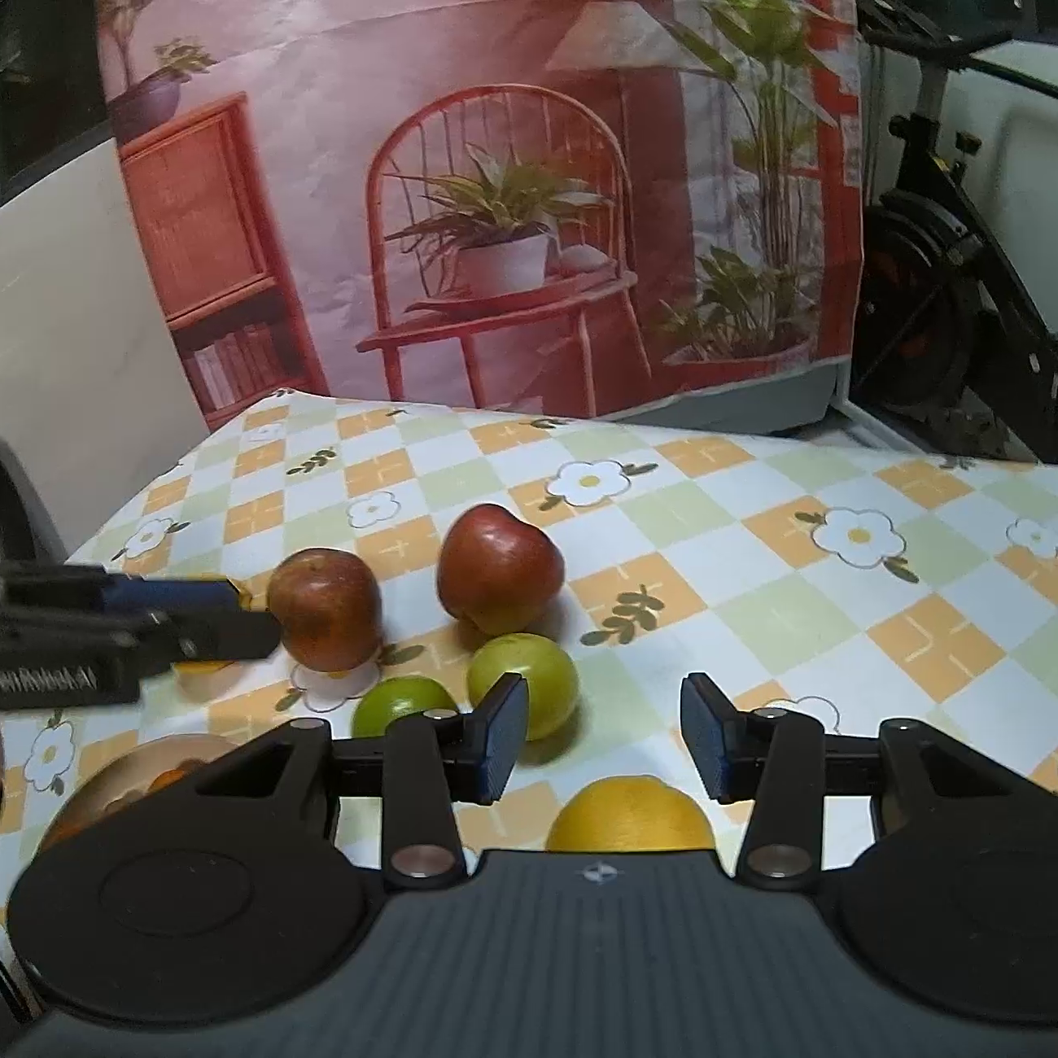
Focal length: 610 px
- If this photo were turned upside down, which would then appear higher in it: the exercise bike seen at (927, 339) or the red apple seen at (497, 567)? Format: JSON
- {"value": "the red apple"}
- Would the exercise bike seen at (927, 339) have to shift right in the image to move horizontally toward the red apple seen at (497, 567)? Format: JSON
- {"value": "no"}
- Of the red apple seen at (497, 567) or the exercise bike seen at (927, 339), which would a left-moving sweep hit last? Format: JSON
- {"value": "the red apple"}
- If a background remover erased everything farther away than the nearer of the exercise bike seen at (927, 339) and the red apple seen at (497, 567), would the exercise bike seen at (927, 339) survive? Format: JSON
- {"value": "no"}
- If a scanner read this picture from top to bottom, which of the exercise bike seen at (927, 339) or the red apple seen at (497, 567) would get scanned first? Format: JSON
- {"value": "the exercise bike"}
- Which statement about distance from the camera is false: the exercise bike seen at (927, 339) is nearer or the red apple seen at (497, 567) is nearer? Format: JSON
- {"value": "the exercise bike is nearer"}
